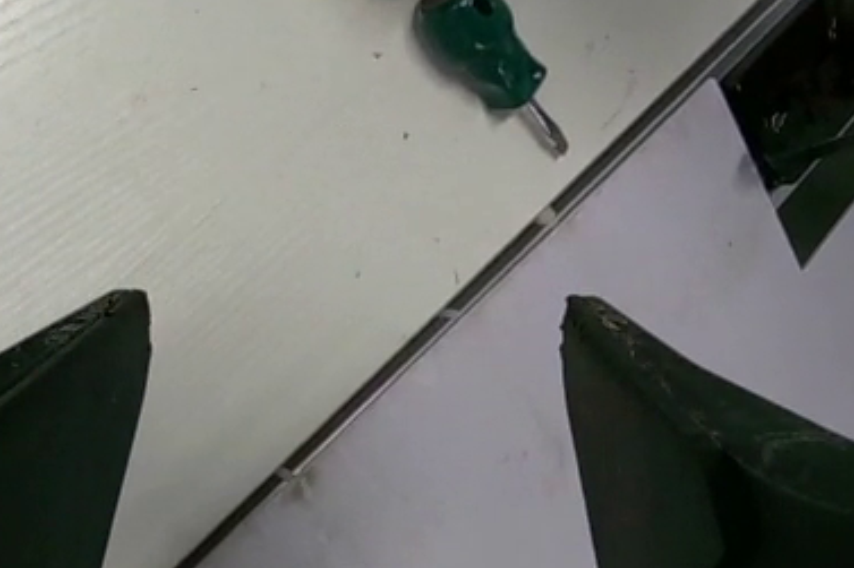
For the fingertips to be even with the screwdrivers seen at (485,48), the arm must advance 19.3 cm.
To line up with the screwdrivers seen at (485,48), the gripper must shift right.
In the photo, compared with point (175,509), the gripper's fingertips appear higher.
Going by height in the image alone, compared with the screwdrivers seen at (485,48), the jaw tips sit lower.
